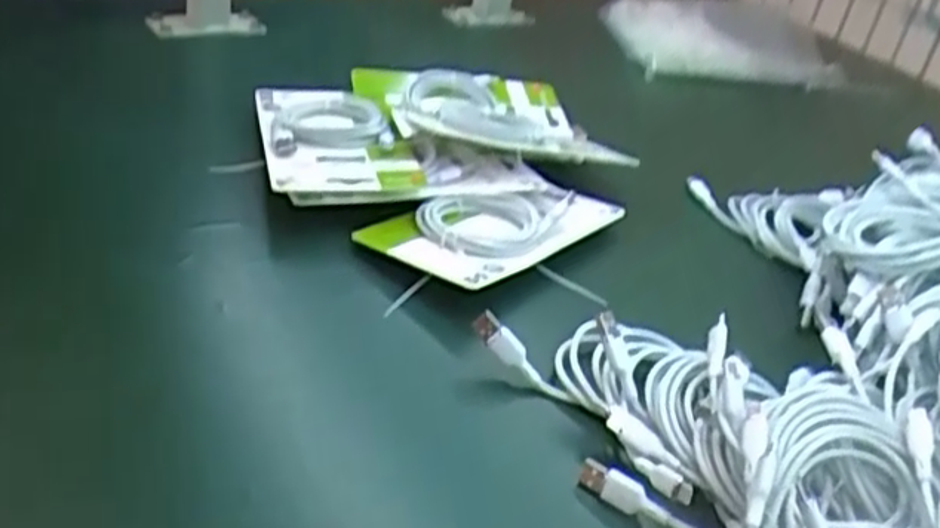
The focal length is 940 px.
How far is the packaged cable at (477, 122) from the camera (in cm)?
67.1
